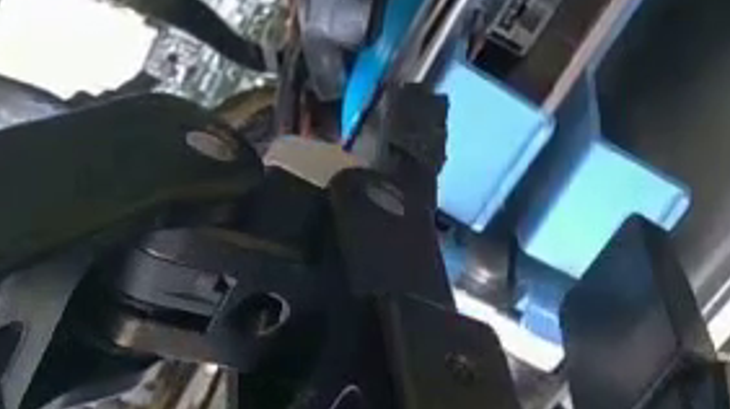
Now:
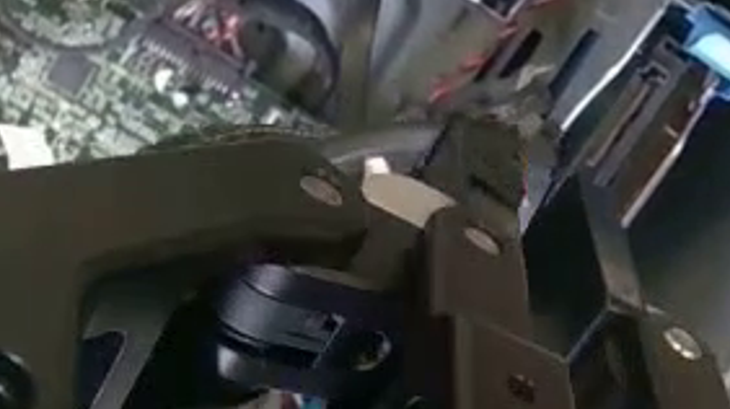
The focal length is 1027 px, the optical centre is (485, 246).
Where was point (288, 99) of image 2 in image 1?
out of view
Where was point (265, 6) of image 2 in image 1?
out of view
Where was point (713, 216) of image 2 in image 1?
out of view
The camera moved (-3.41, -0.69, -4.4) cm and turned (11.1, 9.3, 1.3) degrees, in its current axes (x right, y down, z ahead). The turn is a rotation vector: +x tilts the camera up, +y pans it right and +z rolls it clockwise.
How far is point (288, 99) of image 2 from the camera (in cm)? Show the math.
In image 1: out of view, so can't triangulate
Depth ~ 33.8 cm
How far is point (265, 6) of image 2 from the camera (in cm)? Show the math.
In image 1: out of view, so can't triangulate
Depth ~ 31.6 cm
